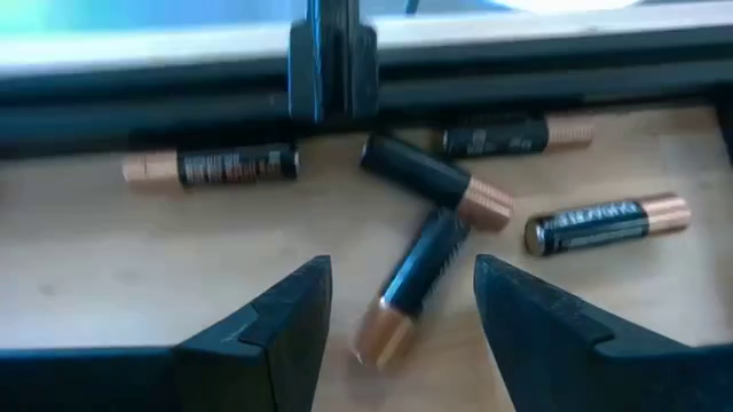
**Question:** How far away does the black metal frame rail at (459, 79) sit from the point where this was shot? Use m.
**Answer:** That's 0.110 meters.

**Question:** how much do we shift the wrist sideways to center the fingers on the black metal frame rail at (459, 79)
Use m.
**Answer:** Best guess: 0.015 meters right.

